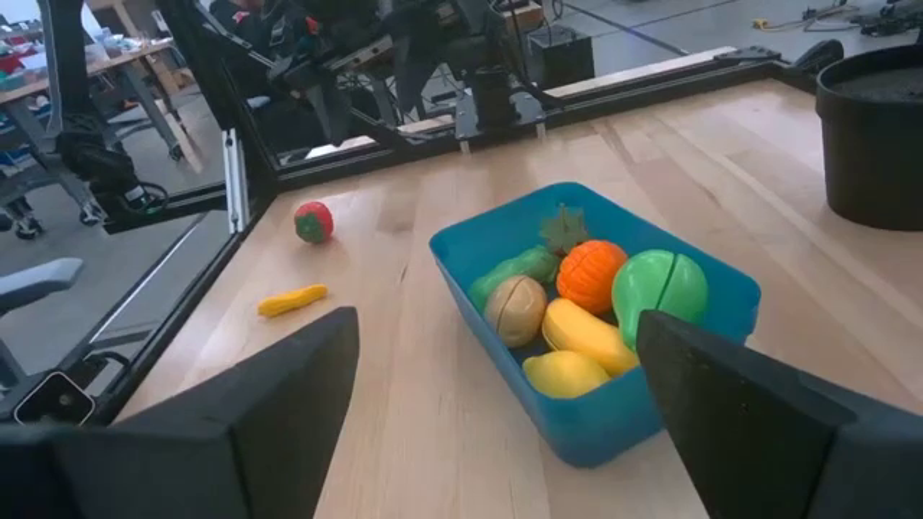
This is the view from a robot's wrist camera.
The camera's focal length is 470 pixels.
Given the curved yellow banana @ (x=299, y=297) and the shallow rectangular teal-blue plastic tupperware, the object closer to the gripper's fingertips is the shallow rectangular teal-blue plastic tupperware.
Toward the shallow rectangular teal-blue plastic tupperware, the ridged orange toy must move in the image in this vertical direction: down.
the shallow rectangular teal-blue plastic tupperware is the destination; in depth from the camera, the ridged orange toy goes closer
From the ridged orange toy, the jaws are off to the left as seen in the photo.
